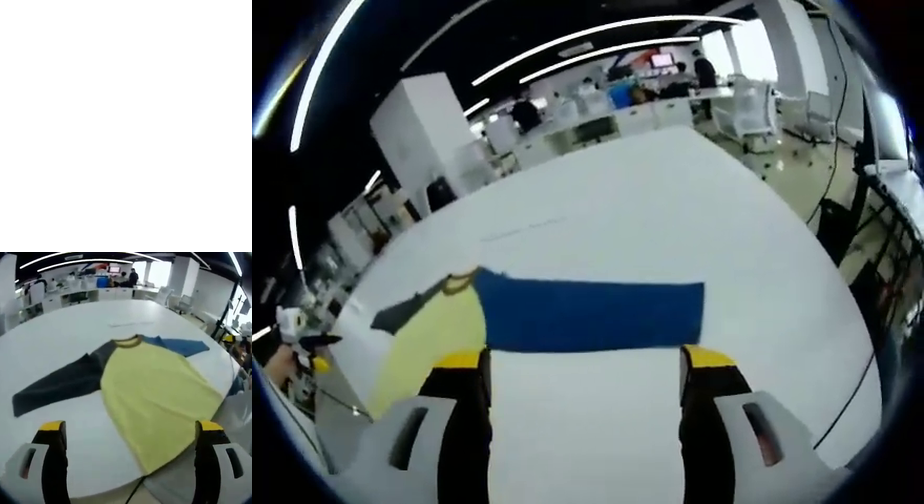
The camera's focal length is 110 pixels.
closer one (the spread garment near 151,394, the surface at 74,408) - the surface at 74,408
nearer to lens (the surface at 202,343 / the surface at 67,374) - the surface at 67,374
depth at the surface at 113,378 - 12.4 inches
